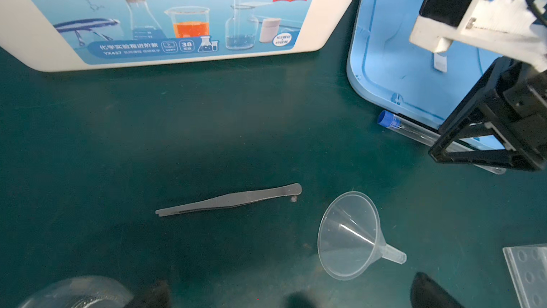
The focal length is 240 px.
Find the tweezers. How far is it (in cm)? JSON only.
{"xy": [228, 200], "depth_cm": 20.2}
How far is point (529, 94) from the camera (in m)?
0.147
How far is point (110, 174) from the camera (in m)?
0.190
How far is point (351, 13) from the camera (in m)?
0.308
